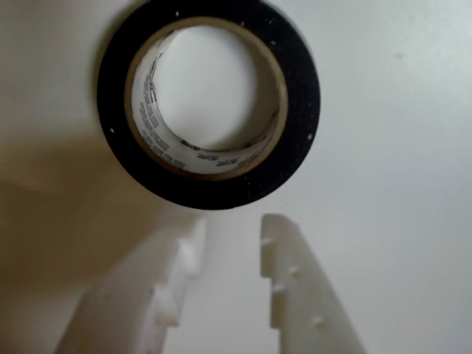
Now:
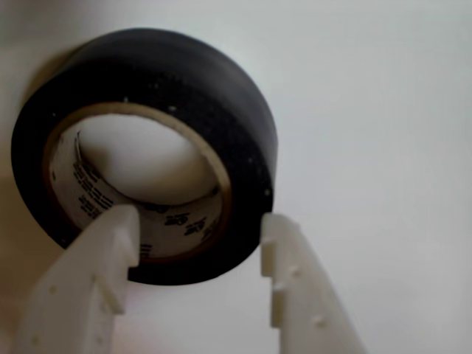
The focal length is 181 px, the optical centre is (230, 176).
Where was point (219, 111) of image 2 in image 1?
moved
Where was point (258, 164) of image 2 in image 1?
moved
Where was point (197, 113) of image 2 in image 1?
moved
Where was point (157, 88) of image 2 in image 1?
moved
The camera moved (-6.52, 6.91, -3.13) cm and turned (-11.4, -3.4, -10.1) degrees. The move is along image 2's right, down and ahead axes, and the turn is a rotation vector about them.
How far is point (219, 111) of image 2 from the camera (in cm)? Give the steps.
Same point in image 1: it moved, so can't triangulate
Depth: about 8.2 cm
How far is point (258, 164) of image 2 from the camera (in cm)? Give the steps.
Same point in image 1: it moved, so can't triangulate
Depth: about 9.1 cm
